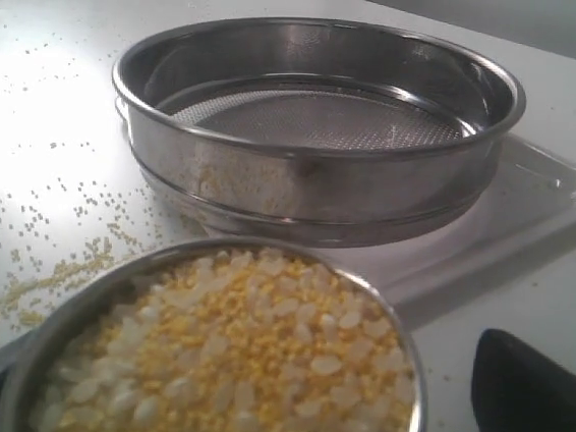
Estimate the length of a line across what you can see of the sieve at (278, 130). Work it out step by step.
Physical size ≈ 17.2 cm
Opposite edges: (128, 122), (500, 142)
Apparent size = √((500 - 128)² + (142 - 122)²) = 373 px
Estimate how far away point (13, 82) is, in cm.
41.7
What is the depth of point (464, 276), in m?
0.214
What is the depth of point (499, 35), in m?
1.025
